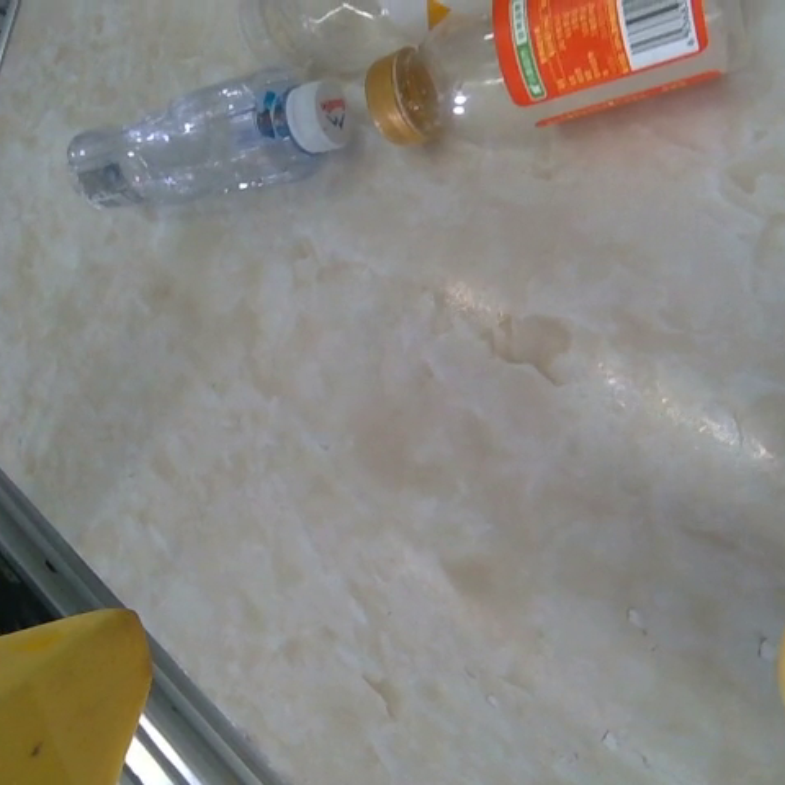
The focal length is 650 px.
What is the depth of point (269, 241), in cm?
37.2
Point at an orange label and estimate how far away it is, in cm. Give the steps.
Pixel: (560, 48)
Endpoints: (497, 53), (697, 53)
Size in pixels = 697 - 497 = 200 px
Real size ≈ 7.3 cm
Distance from the camera = focal length * real size / size in pixels = 650 * 7.3 / 200 = 23.7 cm
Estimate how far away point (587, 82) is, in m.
0.24
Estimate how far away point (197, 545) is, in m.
0.39
